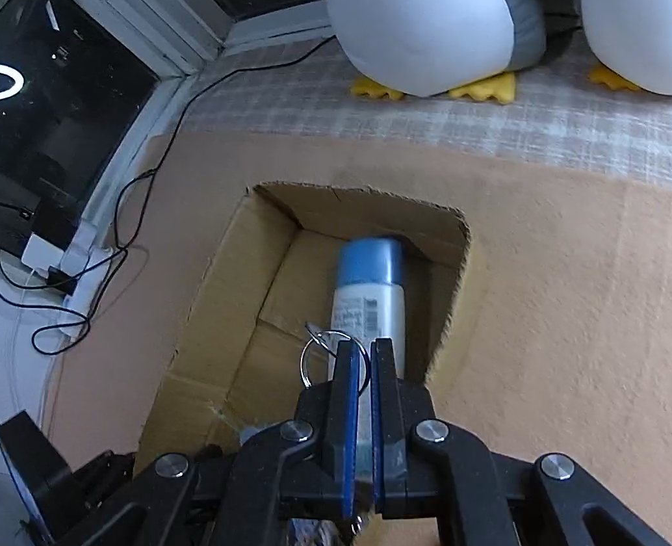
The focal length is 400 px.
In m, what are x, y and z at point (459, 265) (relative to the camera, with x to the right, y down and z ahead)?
(0.074, -0.004, 0.235)

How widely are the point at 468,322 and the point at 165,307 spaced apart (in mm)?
299

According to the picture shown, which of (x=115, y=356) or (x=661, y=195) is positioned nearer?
(x=661, y=195)

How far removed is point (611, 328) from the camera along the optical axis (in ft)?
0.611

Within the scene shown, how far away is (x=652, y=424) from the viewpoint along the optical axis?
15.5cm

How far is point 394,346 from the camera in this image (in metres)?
0.218

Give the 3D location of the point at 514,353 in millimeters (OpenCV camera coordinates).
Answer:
(101, 48, 212)

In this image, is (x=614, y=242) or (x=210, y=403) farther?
(x=210, y=403)

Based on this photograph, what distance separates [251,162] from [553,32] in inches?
12.50

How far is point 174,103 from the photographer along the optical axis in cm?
55.3

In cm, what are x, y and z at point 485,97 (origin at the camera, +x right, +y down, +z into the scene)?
(11.6, -13.7, 27.7)

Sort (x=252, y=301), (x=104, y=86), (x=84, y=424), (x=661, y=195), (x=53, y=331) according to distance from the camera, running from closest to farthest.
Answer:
(x=661, y=195) < (x=252, y=301) < (x=84, y=424) < (x=53, y=331) < (x=104, y=86)

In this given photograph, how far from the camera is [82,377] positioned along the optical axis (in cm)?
43.0

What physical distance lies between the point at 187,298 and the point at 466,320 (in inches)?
10.54

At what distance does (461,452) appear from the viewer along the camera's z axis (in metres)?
0.071

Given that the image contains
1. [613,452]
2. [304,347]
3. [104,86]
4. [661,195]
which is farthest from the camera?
[104,86]

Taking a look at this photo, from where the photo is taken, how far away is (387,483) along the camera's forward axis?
0.224 ft

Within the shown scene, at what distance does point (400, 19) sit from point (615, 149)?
0.573 ft

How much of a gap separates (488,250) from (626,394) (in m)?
0.125

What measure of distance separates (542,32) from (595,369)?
0.240 m

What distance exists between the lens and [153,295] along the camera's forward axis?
399 mm

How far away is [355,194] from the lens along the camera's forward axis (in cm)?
22.6

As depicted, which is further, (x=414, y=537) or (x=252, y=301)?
(x=252, y=301)
